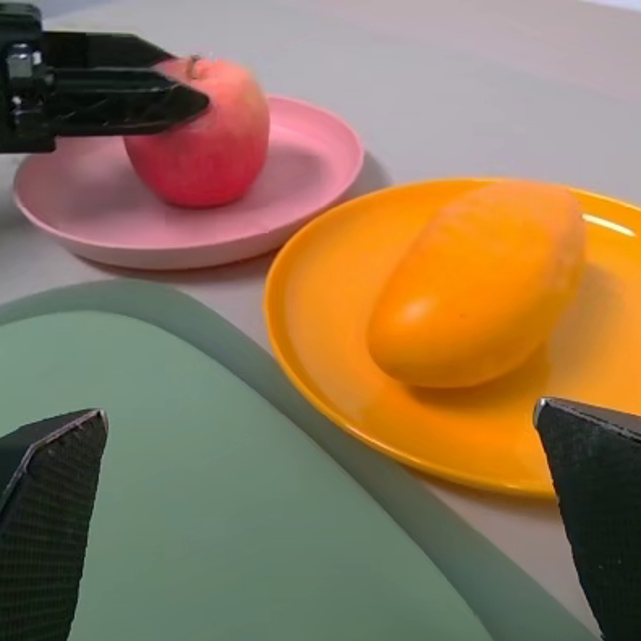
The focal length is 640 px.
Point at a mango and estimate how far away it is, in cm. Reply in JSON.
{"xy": [479, 292], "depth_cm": 21.5}
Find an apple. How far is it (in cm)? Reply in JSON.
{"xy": [201, 162], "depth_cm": 32.3}
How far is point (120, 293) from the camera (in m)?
0.305
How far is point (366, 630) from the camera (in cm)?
18.2
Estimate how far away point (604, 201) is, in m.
0.301
